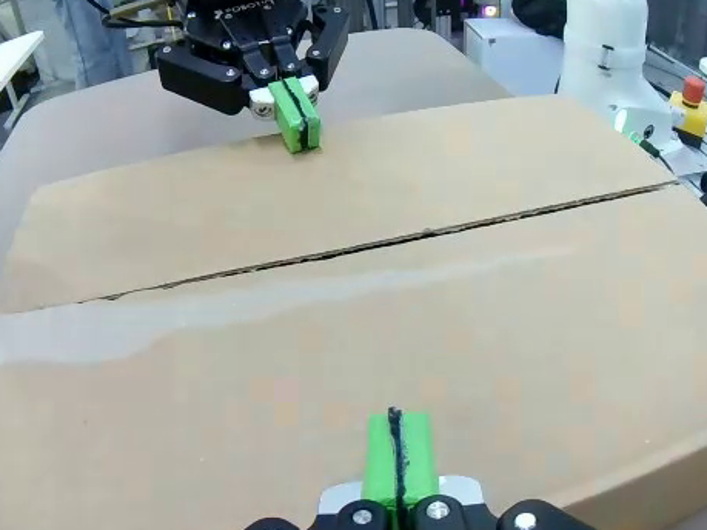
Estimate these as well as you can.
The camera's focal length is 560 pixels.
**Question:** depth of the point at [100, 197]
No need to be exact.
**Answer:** About 276 millimetres

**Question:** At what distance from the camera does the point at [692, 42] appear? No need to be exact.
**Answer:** About 2813 millimetres

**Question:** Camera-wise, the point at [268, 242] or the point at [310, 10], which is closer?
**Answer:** The point at [268, 242]

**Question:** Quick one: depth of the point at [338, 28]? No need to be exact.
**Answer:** About 323 millimetres

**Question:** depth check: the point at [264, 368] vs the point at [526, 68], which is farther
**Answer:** The point at [526, 68]

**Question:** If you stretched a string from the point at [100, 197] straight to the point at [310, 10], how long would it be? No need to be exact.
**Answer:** About 180 millimetres

